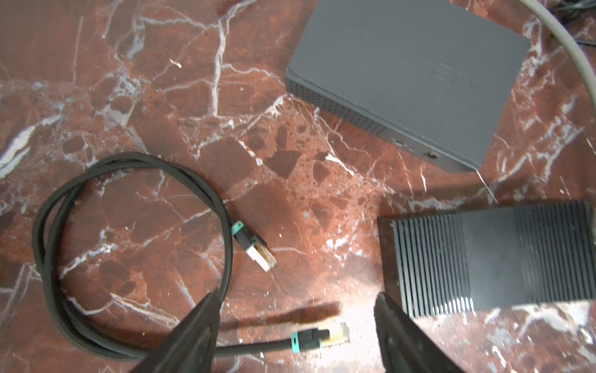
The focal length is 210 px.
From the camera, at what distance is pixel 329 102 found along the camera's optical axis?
164 mm

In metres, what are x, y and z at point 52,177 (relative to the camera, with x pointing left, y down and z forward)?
(0.218, -0.007, 0.186)

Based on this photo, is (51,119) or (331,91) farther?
(51,119)

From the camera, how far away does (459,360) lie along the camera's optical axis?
0.171m

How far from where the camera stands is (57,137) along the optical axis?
18.7 cm

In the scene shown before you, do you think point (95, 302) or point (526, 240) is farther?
point (95, 302)

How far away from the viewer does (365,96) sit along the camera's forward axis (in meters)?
0.157

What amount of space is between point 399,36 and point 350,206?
0.129 m

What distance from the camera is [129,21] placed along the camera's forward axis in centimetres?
19.1

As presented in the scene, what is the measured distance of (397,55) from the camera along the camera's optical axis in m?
0.158

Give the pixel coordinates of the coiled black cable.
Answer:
(54,297)

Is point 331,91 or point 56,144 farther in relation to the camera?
point 56,144

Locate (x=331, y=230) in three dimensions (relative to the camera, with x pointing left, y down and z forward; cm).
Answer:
(-3.0, 3.5, 17.8)

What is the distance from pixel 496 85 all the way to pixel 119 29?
319 mm

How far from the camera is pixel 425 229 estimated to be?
0.495 feet

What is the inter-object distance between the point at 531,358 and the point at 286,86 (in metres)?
0.289

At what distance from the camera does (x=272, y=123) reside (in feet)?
0.602

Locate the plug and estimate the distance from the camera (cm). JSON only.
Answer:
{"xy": [335, 334], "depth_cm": 15.7}

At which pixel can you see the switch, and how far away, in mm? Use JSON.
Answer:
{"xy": [490, 258], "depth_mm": 150}

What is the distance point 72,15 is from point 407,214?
13.53 inches
